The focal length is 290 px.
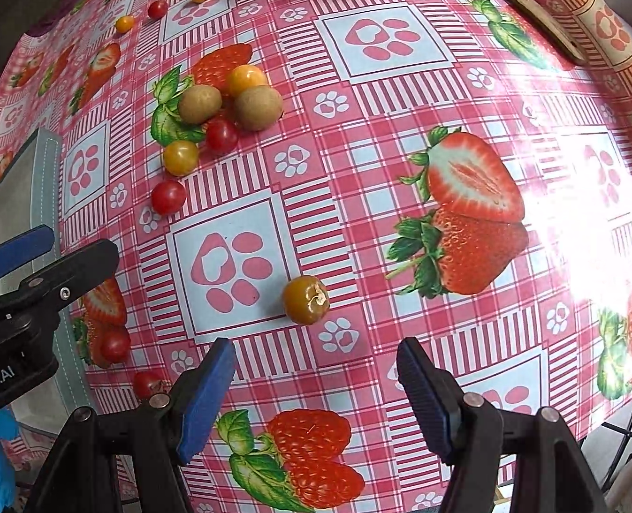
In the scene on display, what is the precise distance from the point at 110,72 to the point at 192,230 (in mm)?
213

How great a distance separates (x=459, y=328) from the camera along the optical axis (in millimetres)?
131

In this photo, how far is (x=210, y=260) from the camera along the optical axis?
0.154m

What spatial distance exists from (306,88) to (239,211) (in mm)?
83

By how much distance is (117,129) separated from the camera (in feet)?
0.575

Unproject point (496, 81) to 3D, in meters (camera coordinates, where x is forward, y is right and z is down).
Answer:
(0.131, 0.113, -0.112)

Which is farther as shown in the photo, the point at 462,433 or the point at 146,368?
the point at 146,368

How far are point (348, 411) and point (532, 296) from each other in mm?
119

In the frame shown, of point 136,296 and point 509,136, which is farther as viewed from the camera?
point 136,296

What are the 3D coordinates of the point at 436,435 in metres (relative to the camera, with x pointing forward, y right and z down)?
(0.065, 0.035, 0.051)

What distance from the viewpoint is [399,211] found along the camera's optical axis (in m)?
0.139

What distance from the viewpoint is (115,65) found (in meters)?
0.185

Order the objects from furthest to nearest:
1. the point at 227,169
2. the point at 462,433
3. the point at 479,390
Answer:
the point at 227,169, the point at 479,390, the point at 462,433

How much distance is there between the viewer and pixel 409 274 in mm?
137

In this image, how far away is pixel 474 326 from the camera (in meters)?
0.129

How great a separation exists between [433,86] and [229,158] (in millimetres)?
127

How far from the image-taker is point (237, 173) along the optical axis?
0.507 ft

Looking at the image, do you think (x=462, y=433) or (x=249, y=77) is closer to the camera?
(x=462, y=433)

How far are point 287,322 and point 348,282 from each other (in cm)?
3.7

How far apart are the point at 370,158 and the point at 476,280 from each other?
83mm

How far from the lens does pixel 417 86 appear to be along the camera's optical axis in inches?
5.50

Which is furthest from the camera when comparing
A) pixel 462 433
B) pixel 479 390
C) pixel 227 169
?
pixel 227 169

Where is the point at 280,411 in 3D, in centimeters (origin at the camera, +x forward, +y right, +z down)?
(14.4, -2.0, 8.6)
